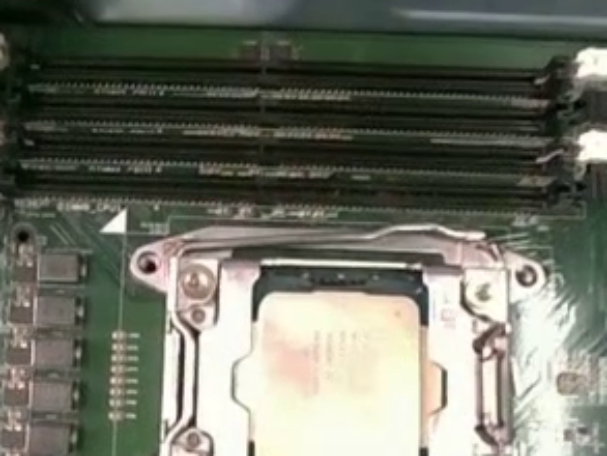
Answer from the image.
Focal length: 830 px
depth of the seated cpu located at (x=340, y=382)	19 cm
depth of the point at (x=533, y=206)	21 cm
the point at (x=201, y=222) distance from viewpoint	21 cm
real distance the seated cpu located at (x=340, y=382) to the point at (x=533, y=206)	7 cm
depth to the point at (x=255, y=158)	21 cm
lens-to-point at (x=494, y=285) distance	20 cm
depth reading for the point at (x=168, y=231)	21 cm
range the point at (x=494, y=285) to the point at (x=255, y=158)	7 cm
